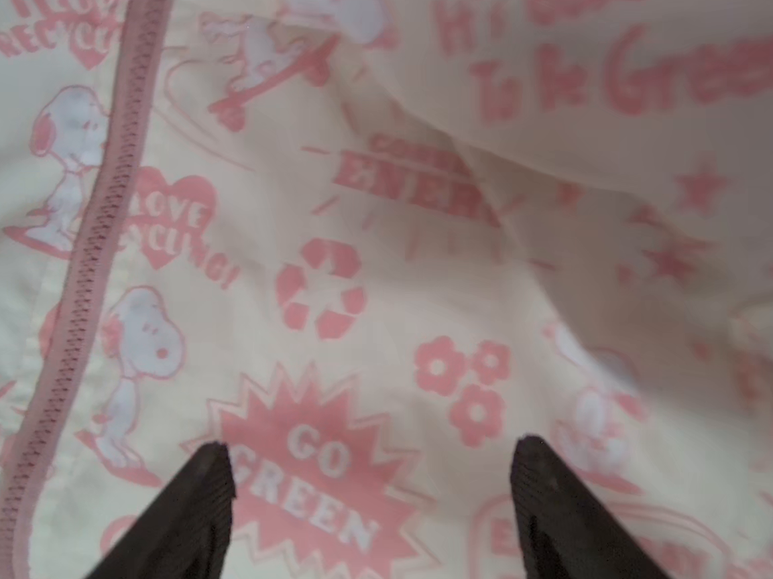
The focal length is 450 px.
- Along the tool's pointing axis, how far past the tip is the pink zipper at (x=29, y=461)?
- about 4 cm
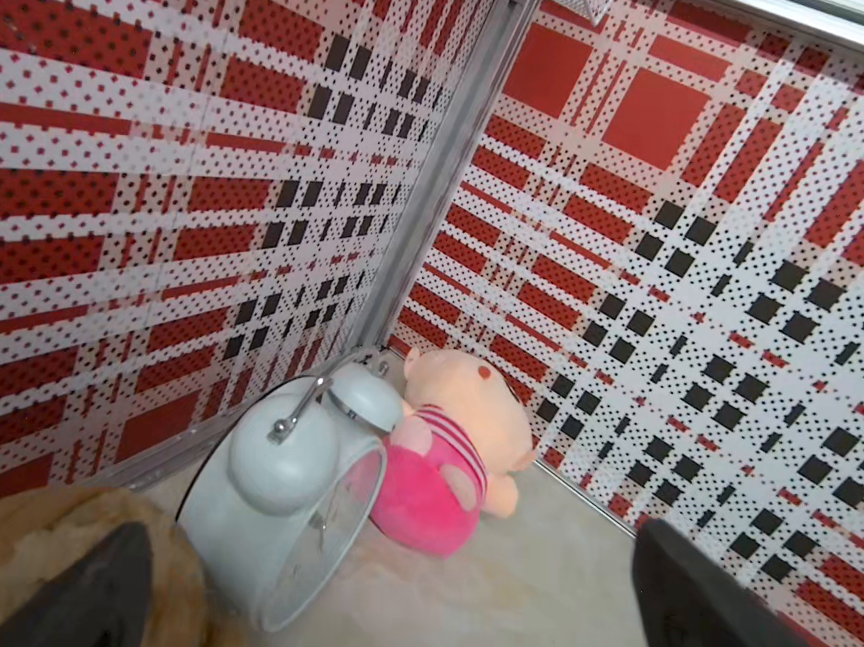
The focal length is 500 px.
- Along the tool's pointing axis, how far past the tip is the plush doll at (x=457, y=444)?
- about 20 cm
